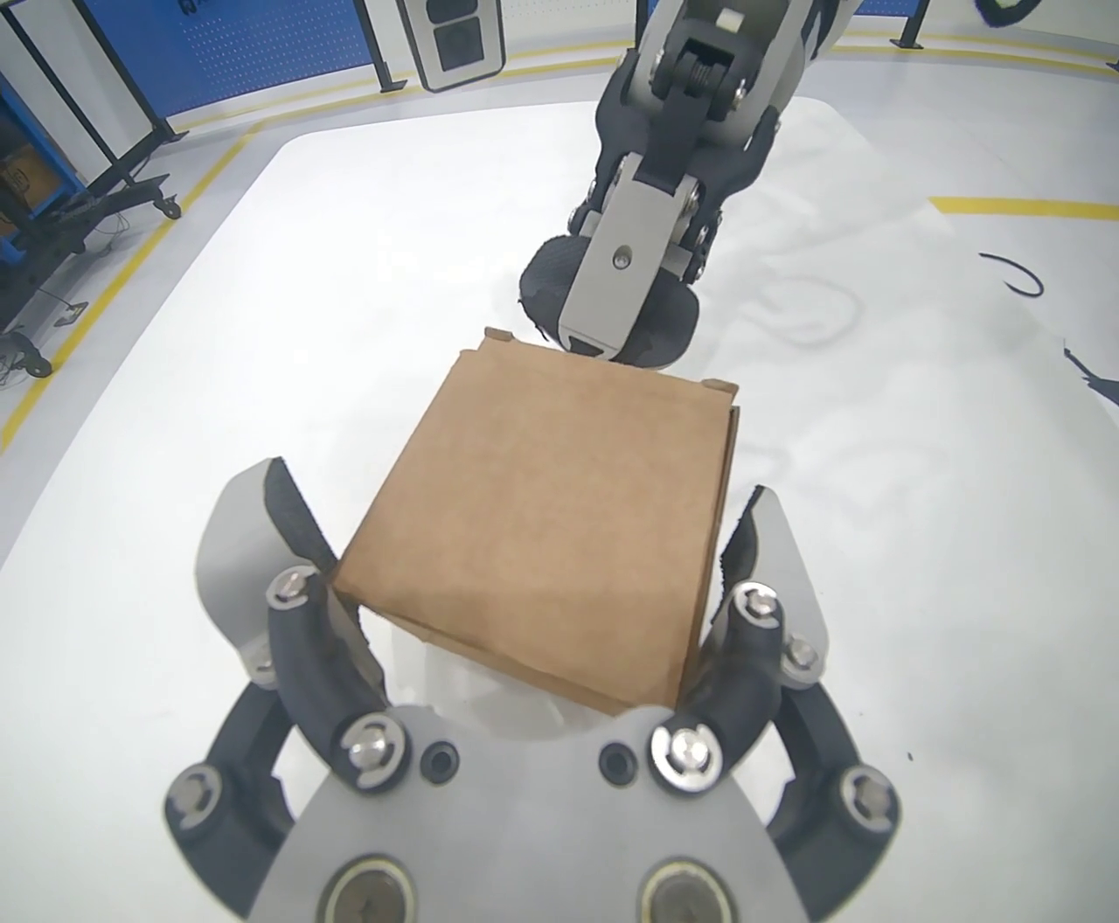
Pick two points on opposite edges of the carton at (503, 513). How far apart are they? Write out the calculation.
Actual size ≈ 8.0 cm
Endpoints: (381, 487), (712, 559)
Apparent size = √((712 − 381)² + (559 − 487)²) = 339 px
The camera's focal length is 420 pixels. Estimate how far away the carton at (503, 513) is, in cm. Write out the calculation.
Distance = focal length × actual size / apparent size = 420 × 8.0 / 339 = 9.9 cm
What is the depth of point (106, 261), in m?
1.712
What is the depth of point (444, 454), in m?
0.110
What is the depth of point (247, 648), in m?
0.080
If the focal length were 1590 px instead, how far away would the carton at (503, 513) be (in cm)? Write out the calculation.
Distance = focal length × actual size / apparent size = 1590 × 8.0 / 339 = 37.5 cm
